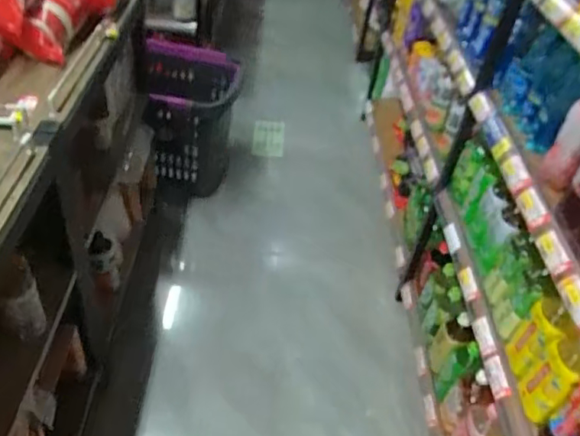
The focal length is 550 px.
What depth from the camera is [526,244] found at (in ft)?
3.877

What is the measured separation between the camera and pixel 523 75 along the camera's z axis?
1274 millimetres

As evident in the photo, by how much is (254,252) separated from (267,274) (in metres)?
0.107

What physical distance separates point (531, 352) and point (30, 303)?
941mm

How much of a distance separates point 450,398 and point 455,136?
2.352 feet

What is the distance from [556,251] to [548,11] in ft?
1.593

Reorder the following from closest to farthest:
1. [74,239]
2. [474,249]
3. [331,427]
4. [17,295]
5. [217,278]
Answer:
1. [17,295]
2. [74,239]
3. [474,249]
4. [331,427]
5. [217,278]

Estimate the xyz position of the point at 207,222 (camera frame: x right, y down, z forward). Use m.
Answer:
(-0.338, 0.021, 2.200)

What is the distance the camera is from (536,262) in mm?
1124

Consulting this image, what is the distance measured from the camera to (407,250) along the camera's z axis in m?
1.978

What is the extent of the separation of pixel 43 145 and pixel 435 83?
143.6 centimetres

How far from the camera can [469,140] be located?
4.971ft

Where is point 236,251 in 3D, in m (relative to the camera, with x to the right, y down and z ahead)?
(-0.213, 0.132, 2.138)

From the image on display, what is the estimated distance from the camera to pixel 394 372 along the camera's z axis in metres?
1.707

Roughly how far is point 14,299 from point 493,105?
3.771 feet

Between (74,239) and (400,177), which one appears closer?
(74,239)

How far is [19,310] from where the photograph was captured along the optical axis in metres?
0.966

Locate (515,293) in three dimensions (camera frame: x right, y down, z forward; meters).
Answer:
(0.468, 0.159, 1.190)

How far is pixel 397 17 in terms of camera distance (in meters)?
2.337

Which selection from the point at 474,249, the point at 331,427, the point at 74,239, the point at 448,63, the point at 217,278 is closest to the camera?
the point at 74,239

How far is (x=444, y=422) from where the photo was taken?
1418 mm

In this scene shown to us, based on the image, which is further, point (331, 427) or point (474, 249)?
point (331, 427)
